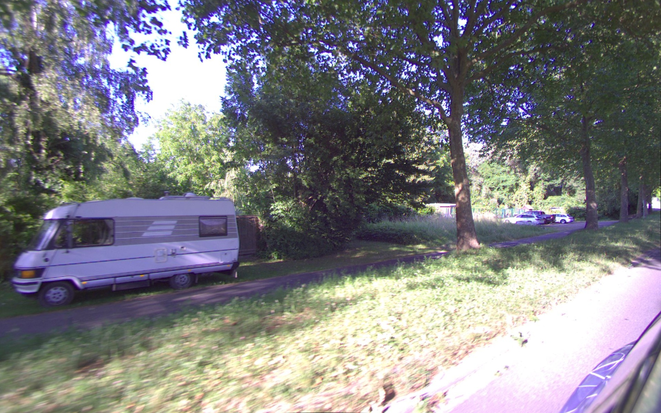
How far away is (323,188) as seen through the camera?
1649 centimetres

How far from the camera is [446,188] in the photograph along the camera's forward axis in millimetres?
61076

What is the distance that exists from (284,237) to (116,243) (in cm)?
813

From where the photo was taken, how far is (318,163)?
1715 centimetres

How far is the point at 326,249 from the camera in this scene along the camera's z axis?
17.9m

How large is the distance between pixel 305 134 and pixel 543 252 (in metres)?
12.6

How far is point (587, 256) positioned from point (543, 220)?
129 feet

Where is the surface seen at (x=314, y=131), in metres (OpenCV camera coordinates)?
(-0.55, -3.22, 16.02)

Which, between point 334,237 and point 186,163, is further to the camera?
point 186,163

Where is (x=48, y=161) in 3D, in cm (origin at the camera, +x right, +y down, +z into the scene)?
(-915, -130, 1123)

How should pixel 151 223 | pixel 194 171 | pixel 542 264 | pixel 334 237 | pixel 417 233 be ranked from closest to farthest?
pixel 542 264
pixel 151 223
pixel 334 237
pixel 417 233
pixel 194 171

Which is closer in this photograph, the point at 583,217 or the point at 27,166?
the point at 27,166

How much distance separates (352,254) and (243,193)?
245 inches

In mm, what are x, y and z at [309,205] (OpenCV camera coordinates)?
(-852, 177, 17730)

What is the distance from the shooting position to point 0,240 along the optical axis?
10742 mm

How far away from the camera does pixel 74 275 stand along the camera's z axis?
8.42 m

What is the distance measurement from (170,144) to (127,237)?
39129 millimetres

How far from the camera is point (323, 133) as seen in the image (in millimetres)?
18480

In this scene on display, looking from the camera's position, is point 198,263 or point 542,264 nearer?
point 542,264

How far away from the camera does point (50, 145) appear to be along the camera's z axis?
1246 centimetres

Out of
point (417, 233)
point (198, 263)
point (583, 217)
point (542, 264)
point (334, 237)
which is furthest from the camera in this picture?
point (583, 217)

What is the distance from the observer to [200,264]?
410 inches

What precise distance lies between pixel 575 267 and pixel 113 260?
11.0 meters
